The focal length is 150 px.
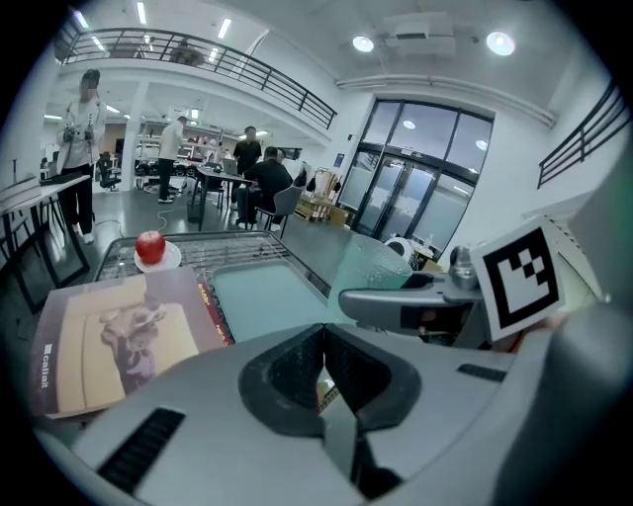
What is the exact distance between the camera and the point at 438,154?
2.67 m

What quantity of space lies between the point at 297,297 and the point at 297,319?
0.07 meters

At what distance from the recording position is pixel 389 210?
3.68 metres

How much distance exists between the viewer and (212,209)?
7.531 ft

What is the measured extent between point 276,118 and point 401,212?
13.443ft

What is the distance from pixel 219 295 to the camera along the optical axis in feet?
0.95

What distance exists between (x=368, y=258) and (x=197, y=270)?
414 mm

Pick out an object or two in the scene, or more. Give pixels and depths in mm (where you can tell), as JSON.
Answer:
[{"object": "tray", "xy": [262, 295], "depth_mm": 344}, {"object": "cup", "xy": [382, 264]}]

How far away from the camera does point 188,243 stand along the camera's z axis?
39.6 cm

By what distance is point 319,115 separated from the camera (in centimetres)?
369.8

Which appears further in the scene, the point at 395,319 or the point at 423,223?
the point at 423,223

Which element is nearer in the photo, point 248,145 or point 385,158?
point 248,145

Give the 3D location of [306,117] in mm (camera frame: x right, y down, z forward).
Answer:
(-348, -3875, 3389)

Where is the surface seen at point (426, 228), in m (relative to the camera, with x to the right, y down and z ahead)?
(2.643, -0.583, 3.159)

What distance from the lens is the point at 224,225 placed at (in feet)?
6.39

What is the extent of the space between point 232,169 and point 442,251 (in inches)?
175.48

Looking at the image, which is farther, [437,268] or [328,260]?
[437,268]

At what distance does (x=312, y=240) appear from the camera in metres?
2.63
